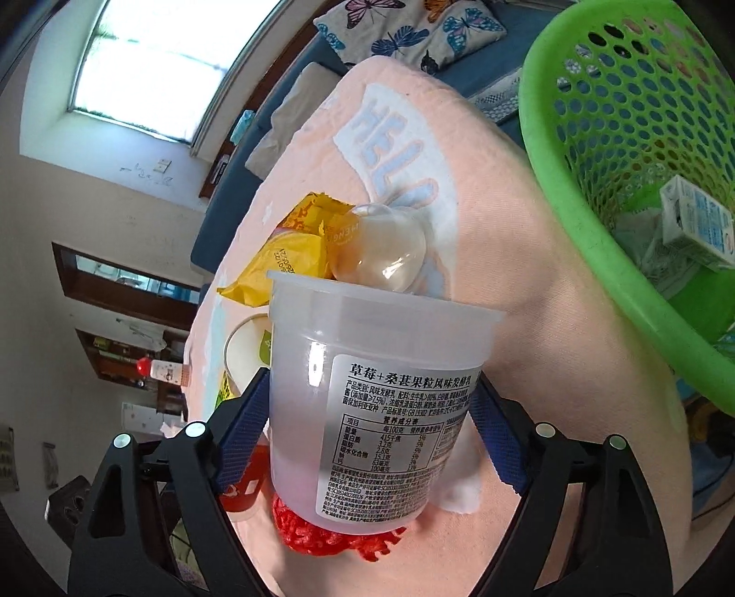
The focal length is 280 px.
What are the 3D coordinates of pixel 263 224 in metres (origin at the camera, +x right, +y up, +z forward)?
(-0.181, 0.120, 0.447)

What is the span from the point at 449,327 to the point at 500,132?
0.161 m

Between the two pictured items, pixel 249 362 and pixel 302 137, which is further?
pixel 302 137

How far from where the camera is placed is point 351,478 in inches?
3.09

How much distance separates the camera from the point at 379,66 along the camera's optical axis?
0.960 ft

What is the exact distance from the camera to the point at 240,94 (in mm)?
1381

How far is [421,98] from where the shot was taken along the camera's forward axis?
210 millimetres

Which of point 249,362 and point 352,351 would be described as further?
point 249,362

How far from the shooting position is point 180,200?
142.4 cm

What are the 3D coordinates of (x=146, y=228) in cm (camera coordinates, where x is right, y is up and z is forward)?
(-151.7, 45.6, 143.5)

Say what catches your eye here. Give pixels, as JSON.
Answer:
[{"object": "clear yogurt cup", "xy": [377, 391]}]

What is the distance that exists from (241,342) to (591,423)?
0.222m

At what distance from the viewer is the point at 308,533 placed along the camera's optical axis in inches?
4.62

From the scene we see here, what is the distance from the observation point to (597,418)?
0.248ft

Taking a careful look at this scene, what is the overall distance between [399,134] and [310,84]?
0.954 meters

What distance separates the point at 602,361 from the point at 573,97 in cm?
17.4

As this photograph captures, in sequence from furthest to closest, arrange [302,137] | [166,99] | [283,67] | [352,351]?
[166,99]
[283,67]
[302,137]
[352,351]

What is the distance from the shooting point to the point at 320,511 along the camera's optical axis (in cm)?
8.3
